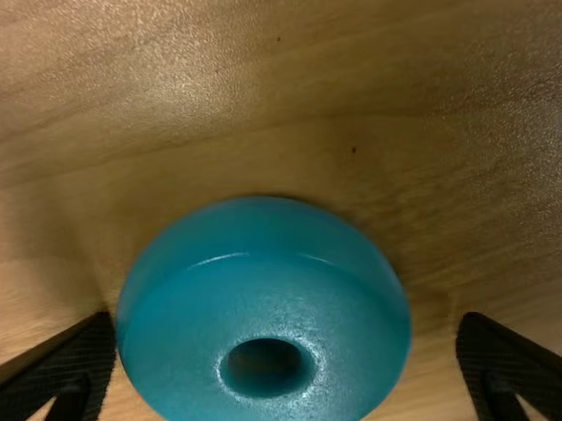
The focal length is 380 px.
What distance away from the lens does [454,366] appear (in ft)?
0.353

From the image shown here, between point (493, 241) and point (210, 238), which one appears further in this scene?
point (493, 241)

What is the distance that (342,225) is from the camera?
7.4cm

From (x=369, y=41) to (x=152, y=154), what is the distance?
0.149 feet

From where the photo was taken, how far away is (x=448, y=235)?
0.280ft

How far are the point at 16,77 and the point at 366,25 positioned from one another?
0.203ft

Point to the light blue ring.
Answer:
[178,348]

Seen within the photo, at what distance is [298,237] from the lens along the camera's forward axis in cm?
6.6

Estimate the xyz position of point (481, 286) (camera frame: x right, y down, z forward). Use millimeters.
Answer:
(50, 19, 93)

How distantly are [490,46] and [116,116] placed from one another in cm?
6.9

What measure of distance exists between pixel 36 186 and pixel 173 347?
43mm

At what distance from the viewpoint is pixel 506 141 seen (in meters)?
0.075

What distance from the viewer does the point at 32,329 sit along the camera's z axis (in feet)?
0.310

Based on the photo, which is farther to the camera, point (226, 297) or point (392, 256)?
point (392, 256)

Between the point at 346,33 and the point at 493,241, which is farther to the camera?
the point at 493,241

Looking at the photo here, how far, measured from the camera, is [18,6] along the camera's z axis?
2.37 inches

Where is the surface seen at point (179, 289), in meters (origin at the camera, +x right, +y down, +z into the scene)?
(-0.018, 0.014, 0.066)

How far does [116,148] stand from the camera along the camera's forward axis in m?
0.072
